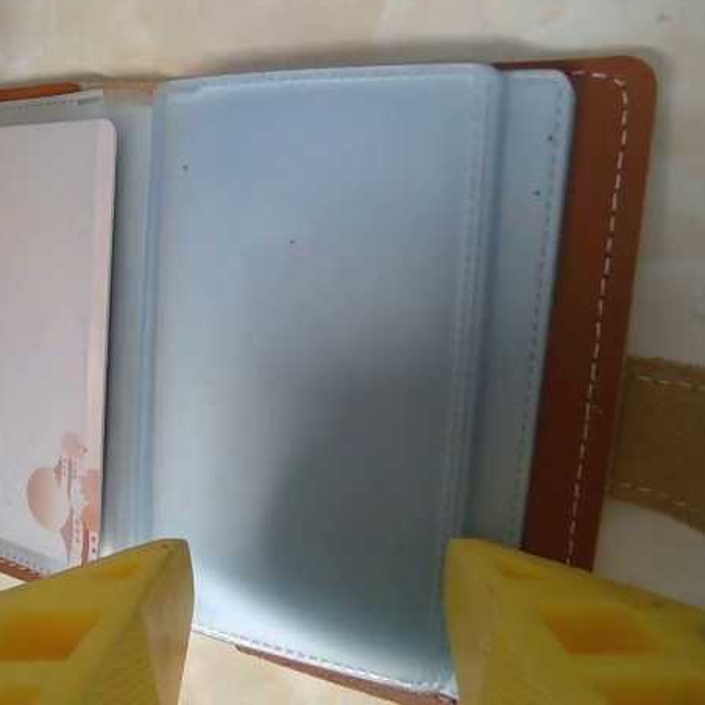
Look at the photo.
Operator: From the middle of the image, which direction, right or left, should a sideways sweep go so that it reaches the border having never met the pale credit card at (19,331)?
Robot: right
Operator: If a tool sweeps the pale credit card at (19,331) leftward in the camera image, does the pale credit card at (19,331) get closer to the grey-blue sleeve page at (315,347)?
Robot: no
